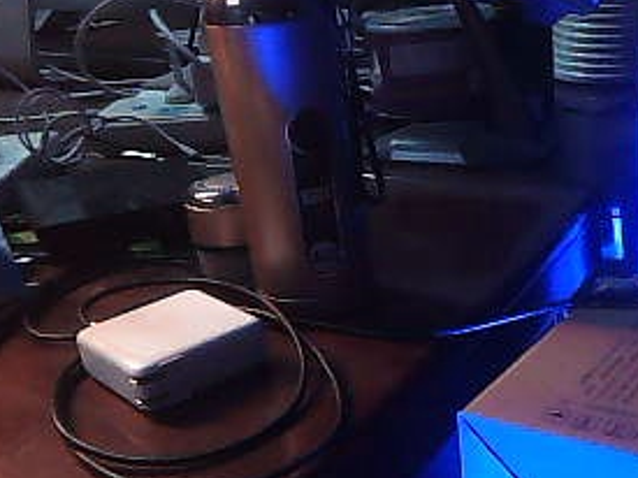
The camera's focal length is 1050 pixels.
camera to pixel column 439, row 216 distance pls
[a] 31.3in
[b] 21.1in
a
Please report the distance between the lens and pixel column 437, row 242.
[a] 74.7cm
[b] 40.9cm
a
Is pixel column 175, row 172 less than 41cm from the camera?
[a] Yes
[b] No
b
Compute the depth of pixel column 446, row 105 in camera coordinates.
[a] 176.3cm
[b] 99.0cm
b
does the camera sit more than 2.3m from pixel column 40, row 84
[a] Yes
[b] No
b
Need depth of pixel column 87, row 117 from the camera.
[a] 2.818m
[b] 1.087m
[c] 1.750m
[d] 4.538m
b
